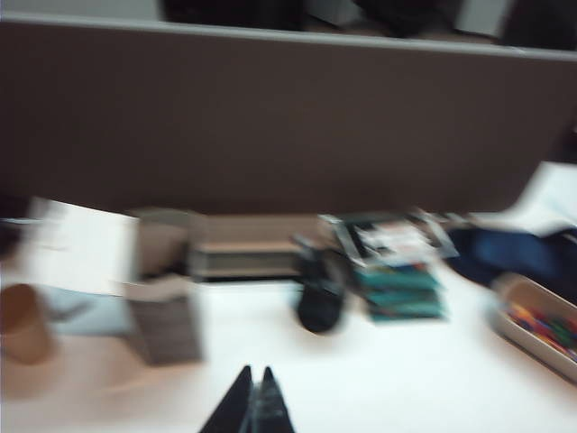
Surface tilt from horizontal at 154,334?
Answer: Roughly 88 deg
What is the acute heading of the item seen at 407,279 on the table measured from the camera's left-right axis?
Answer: Roughly 4 deg
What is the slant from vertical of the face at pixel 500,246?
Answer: Roughly 72 deg
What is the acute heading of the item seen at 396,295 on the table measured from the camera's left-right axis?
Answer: Roughly 9 deg
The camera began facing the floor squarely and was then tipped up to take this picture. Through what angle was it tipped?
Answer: Roughly 47 deg
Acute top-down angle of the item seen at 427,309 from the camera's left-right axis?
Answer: Roughly 5 deg
